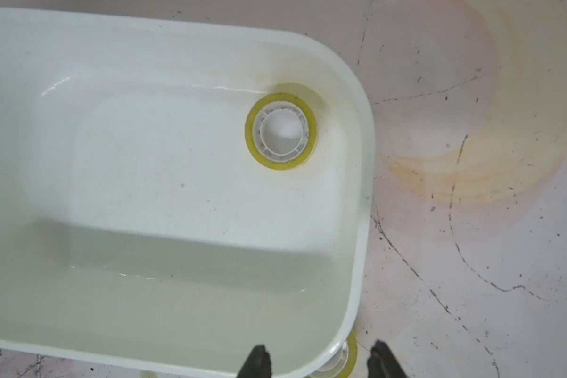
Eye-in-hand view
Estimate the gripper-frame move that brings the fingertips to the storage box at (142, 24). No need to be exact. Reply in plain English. That's 9 cm to the left, 8 cm up and 11 cm forward.
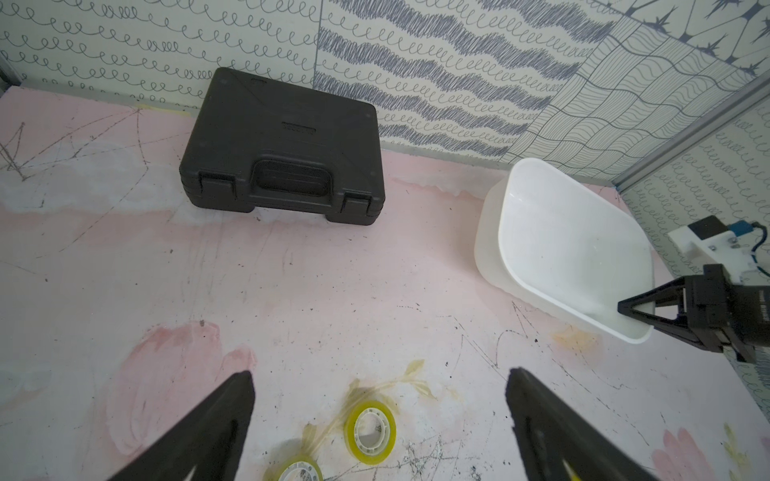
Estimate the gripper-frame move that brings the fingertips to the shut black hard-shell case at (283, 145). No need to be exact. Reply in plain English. That's 12 cm to the left, 3 cm up and 28 cm forward.
